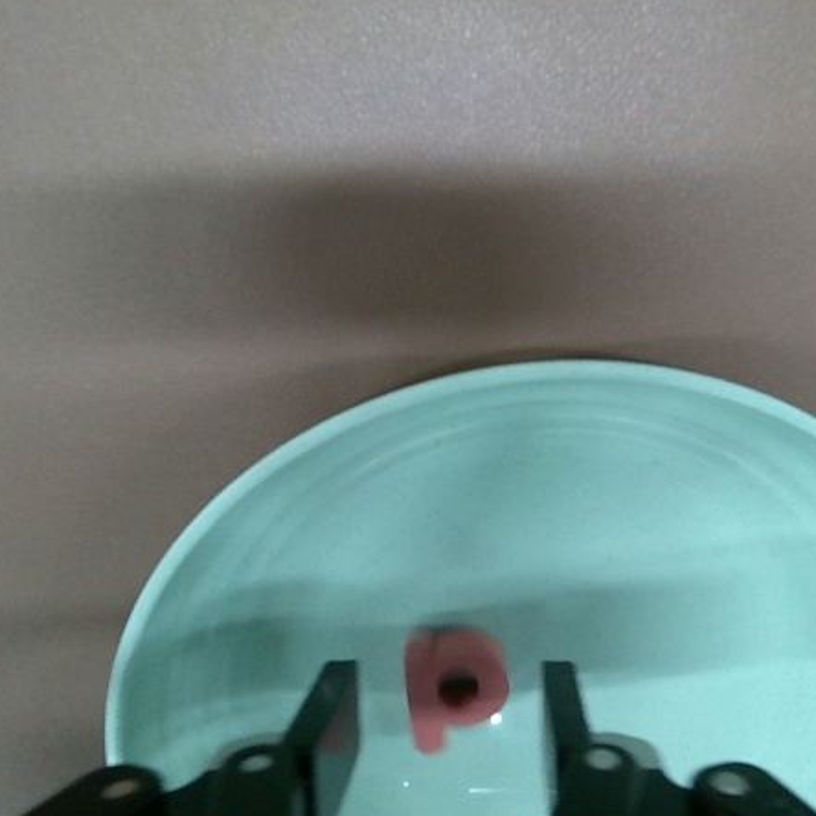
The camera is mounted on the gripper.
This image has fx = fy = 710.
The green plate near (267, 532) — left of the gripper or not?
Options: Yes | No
Yes

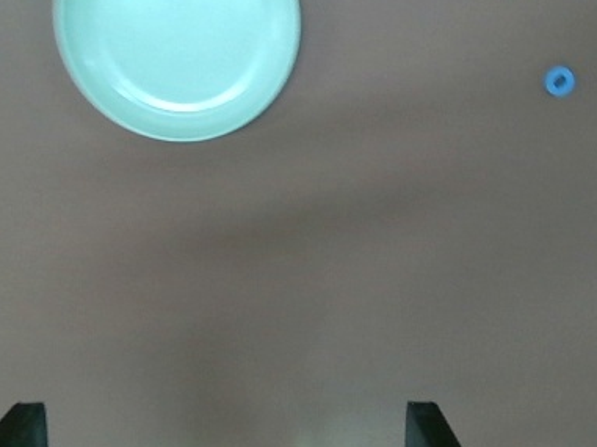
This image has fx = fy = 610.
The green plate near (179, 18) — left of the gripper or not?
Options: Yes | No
Yes

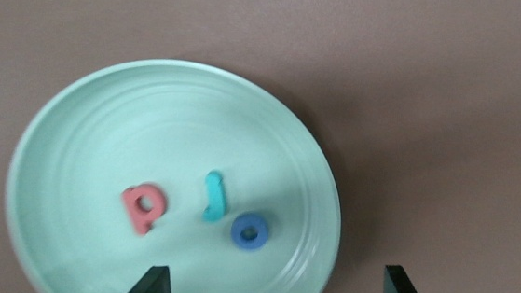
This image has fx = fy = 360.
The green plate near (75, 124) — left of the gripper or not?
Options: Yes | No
Yes

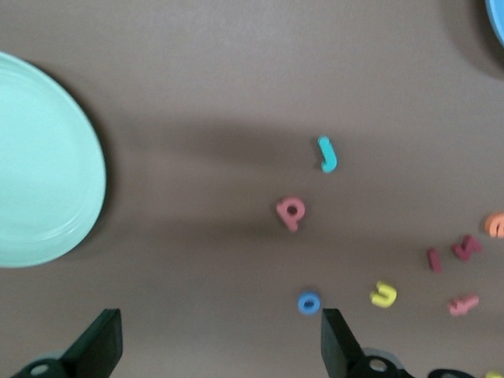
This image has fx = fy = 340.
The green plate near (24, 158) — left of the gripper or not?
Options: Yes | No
Yes

